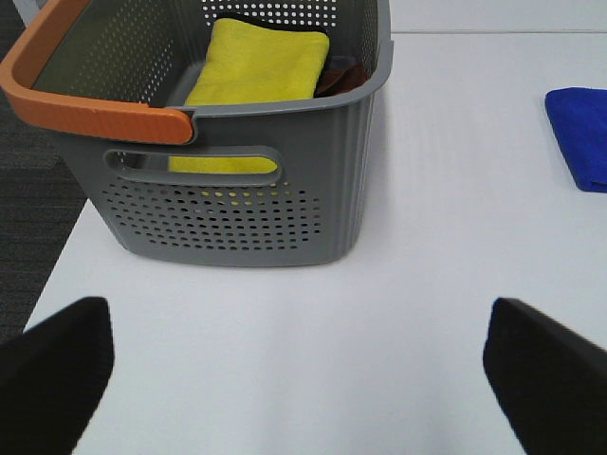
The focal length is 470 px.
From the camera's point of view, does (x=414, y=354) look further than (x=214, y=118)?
Yes

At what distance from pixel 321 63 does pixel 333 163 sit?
0.810 ft

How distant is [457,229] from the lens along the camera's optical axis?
1.389ft

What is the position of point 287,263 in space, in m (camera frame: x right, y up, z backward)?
(-0.012, -0.048, -0.397)

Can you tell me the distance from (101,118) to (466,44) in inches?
19.63

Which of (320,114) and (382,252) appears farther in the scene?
(382,252)

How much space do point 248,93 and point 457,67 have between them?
267 mm

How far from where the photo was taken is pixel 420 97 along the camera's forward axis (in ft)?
1.789

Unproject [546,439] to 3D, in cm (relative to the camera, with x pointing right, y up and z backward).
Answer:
(5.0, -4.8, -9.6)

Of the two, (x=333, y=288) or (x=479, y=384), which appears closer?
(x=479, y=384)

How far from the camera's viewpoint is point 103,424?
0.337m

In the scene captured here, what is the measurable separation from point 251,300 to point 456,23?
0.484m

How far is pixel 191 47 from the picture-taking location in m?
0.569

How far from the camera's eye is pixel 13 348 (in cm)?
9.0

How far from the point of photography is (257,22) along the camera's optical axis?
0.554 m

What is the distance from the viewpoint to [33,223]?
56.88 inches

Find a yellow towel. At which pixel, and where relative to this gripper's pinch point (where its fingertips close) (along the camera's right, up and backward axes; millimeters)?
(254, 67), offset (-52, 185, -395)

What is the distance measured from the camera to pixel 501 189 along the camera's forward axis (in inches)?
17.78
